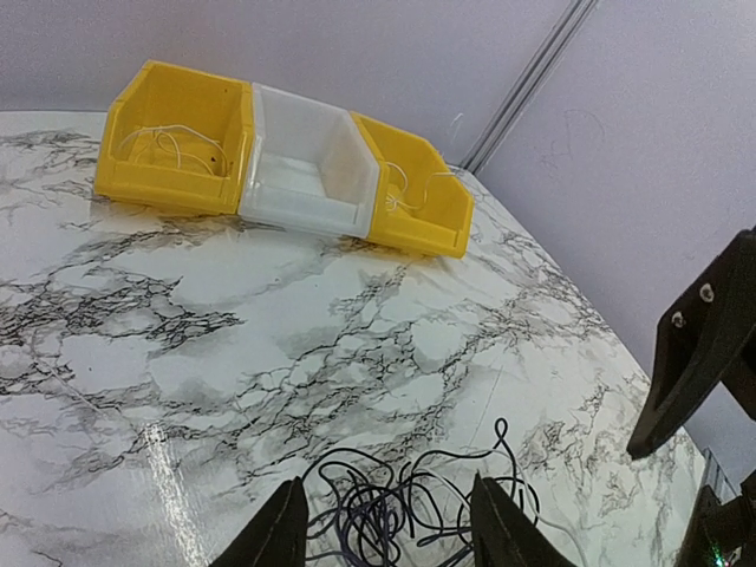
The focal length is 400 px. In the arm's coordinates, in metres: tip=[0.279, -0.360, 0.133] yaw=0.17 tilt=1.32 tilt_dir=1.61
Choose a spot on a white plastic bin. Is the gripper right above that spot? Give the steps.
White plastic bin: at (313, 168)
Spot straight below the gripper: (274, 561)
Offset right in the image ≈ -0.038 m (as if seen from straight overhead; perspective puts the point's pixel right of the landing spot)
Offset up in the image ≈ 0.411 m
Image right, in the arm's axes = (cos(yaw), sin(yaw)) = (cos(0.17), sin(0.17)) = (0.986, 0.169)
Image up, in the arm's axes = (-sin(yaw), cos(yaw)) = (-0.169, 0.986)
Move = offset right · image right + offset up · image up = -0.038 · (0.986, 0.169) + 0.411 · (-0.169, 0.986) = (-0.107, 0.399) m
New position = tip + move = (0.279, -0.360) + (-0.107, 0.399) = (0.172, 0.039) m
Length of the move = √((-0.107)² + 0.399²) = 0.413 m
Lined up (within 0.02 m)? 0.413 ≥ 0.02, so no
